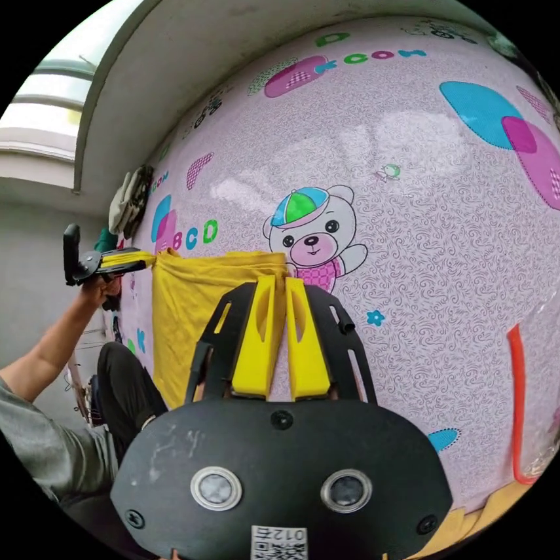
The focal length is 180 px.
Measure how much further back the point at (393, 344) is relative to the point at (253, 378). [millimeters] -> Around 77 mm.
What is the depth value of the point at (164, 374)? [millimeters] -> Around 344 mm.
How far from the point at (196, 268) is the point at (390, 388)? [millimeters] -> Around 300 mm.
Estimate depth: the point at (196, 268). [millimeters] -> Around 278 mm.
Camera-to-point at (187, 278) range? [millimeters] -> Around 291 mm.
